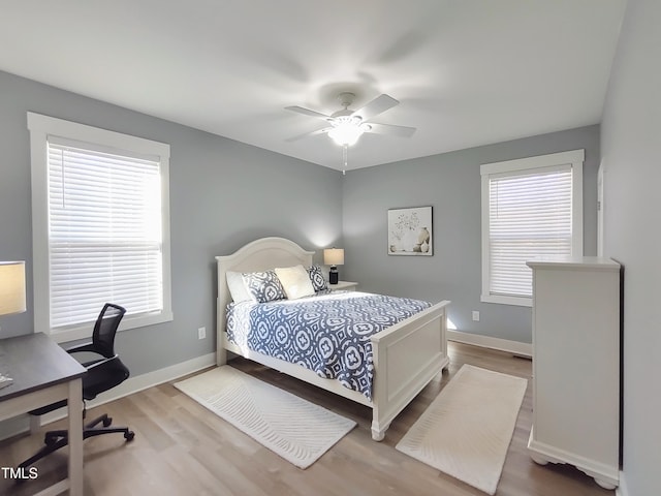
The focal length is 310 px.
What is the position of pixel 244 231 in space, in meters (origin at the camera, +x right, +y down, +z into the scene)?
(-1.08, -0.20, 3.86)

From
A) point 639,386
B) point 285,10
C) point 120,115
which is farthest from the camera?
point 120,115

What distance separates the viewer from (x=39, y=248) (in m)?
2.34

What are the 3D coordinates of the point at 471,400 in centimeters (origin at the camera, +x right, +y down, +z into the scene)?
(123, 133, 267)

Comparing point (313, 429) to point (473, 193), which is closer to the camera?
point (313, 429)

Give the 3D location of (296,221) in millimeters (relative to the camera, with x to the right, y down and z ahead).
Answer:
(-501, -393, 4582)

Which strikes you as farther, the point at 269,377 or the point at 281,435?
the point at 269,377

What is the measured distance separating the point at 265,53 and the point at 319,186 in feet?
9.78

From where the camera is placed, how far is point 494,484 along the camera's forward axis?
175cm

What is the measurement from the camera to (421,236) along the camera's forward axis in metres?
4.50

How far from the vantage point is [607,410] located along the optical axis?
1696 mm

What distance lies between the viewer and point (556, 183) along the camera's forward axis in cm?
354

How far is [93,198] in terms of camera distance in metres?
2.64

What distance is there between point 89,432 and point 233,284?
1.71m

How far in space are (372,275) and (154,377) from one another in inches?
130

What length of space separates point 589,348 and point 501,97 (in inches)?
81.0

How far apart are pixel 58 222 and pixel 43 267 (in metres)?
0.36

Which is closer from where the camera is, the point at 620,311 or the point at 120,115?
the point at 620,311

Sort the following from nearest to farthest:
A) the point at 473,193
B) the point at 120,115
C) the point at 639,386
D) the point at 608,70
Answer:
1. the point at 639,386
2. the point at 608,70
3. the point at 120,115
4. the point at 473,193

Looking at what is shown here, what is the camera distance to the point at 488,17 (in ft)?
5.55

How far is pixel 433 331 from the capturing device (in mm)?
3000

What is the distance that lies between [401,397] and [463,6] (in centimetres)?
256

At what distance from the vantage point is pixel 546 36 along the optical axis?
1.85m
